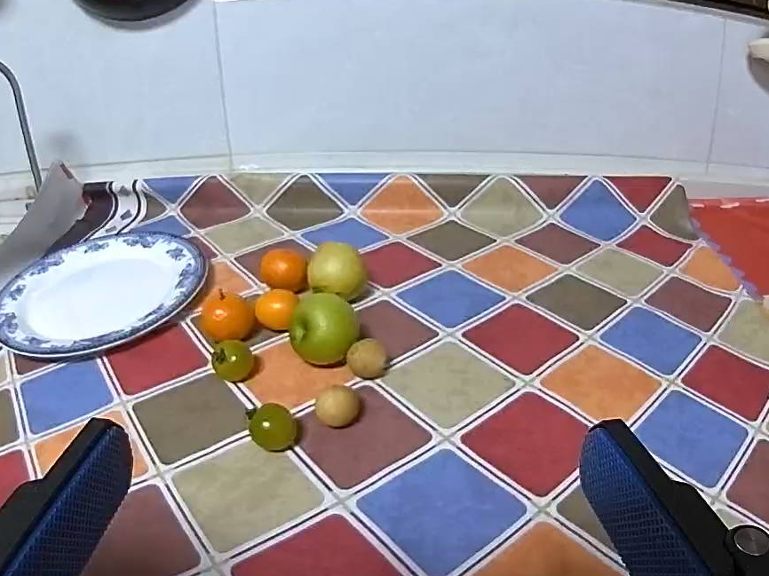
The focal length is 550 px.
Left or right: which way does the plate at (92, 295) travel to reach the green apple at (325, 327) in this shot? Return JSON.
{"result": "right"}

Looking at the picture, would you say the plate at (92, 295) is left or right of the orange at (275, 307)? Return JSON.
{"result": "left"}

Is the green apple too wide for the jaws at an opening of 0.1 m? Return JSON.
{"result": false}

